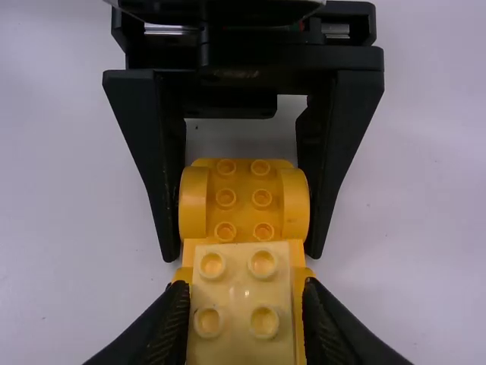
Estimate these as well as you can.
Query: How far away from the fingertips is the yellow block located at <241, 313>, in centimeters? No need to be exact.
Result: 1
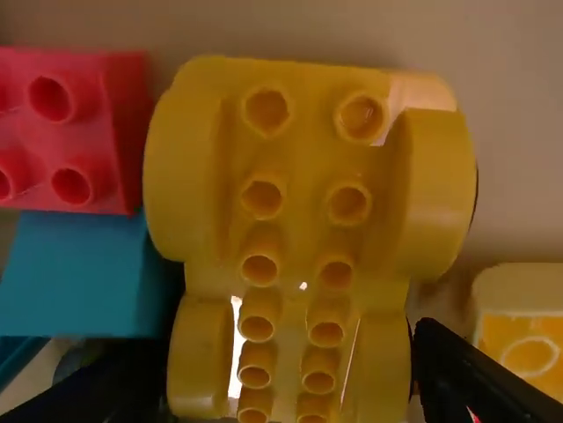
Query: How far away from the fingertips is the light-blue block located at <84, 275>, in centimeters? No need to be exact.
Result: 5
